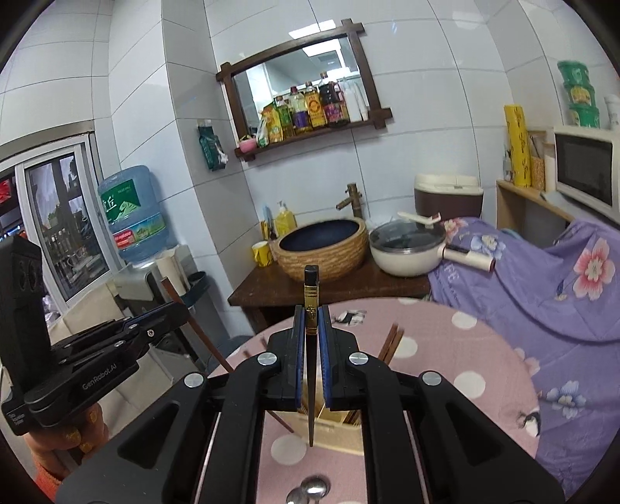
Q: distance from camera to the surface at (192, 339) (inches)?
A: roughly 36.3 in
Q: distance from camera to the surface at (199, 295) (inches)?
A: roughly 35.5 in
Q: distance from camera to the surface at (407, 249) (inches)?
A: roughly 27.7 in
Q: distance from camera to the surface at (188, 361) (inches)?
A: roughly 35.5 in
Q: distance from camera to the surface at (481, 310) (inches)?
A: roughly 22.8 in
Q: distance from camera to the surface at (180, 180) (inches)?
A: roughly 33.5 in
